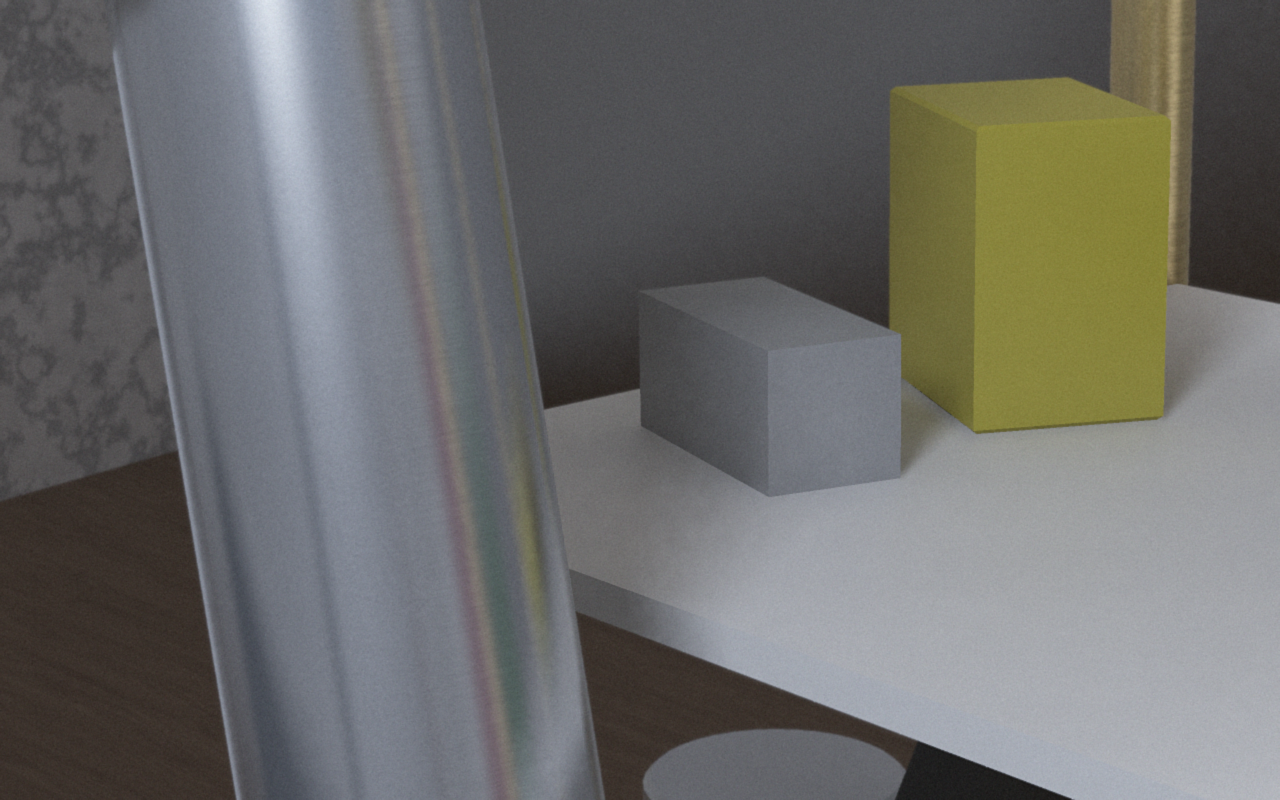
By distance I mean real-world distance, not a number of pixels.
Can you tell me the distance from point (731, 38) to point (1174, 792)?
3855 mm

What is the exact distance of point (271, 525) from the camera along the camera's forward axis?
1.300ft

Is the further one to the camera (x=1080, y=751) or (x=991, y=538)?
(x=991, y=538)

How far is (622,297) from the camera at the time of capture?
14.588ft

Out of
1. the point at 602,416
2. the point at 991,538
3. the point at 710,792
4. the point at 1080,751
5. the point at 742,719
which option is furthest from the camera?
the point at 742,719

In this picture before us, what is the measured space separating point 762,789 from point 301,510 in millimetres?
444

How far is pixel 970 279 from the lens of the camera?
575 millimetres

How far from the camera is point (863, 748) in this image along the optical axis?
2.789 ft

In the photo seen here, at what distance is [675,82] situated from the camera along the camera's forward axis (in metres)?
4.302

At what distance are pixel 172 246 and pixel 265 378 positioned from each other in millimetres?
22

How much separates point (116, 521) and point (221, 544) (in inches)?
161.90

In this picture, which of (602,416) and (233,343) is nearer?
(233,343)

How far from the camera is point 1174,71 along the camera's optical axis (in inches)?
27.20

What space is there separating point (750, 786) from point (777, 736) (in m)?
0.038

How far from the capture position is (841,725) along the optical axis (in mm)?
3595

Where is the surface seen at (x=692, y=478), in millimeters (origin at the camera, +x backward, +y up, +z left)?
(-555, -14, -9)

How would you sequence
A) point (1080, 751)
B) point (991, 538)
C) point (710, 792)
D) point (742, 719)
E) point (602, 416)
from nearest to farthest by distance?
point (1080, 751) → point (991, 538) → point (602, 416) → point (710, 792) → point (742, 719)

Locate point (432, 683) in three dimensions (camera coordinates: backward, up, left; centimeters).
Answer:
(-39.6, -3.6, 2.7)

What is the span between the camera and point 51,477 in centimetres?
463.4

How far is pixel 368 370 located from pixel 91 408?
14.293 feet

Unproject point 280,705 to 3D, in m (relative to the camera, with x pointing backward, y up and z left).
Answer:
(-0.399, -0.040, 0.047)

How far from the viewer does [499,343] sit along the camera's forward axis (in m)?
0.404
